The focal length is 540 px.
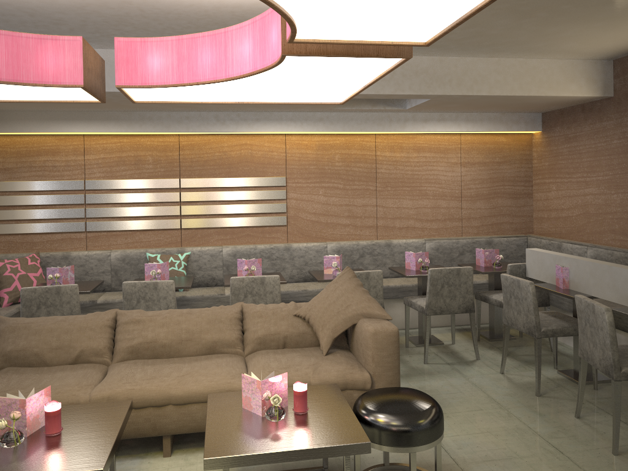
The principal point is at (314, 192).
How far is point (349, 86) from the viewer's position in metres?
2.57

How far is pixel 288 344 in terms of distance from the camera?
3.43 metres

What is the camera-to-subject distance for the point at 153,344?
10.8 ft

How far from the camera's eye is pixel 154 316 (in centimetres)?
338

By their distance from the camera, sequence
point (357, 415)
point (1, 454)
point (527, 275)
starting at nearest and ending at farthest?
point (1, 454) < point (357, 415) < point (527, 275)

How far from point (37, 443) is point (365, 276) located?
101 inches

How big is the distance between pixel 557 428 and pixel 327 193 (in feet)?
10.4

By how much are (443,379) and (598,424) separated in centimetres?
107

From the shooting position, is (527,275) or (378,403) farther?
(527,275)

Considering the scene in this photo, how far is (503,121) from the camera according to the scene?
5824 mm

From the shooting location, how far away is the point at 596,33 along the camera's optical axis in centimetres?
392

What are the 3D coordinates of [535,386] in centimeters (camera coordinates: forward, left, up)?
(380, -155, -136)

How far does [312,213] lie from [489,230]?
2.00m

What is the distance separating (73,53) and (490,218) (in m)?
4.80

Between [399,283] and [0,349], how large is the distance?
3.45m

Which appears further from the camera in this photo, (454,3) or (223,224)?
(223,224)

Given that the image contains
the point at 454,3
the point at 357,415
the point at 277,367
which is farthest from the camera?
the point at 277,367

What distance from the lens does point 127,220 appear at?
17.6 feet

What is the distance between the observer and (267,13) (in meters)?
2.09

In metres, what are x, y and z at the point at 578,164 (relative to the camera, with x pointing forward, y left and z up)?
(5.32, -2.59, 0.28)

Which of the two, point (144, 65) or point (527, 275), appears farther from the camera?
point (527, 275)

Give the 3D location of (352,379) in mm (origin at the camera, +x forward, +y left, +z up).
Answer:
(3028, -218, -1045)

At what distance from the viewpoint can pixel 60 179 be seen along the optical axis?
17.2 feet
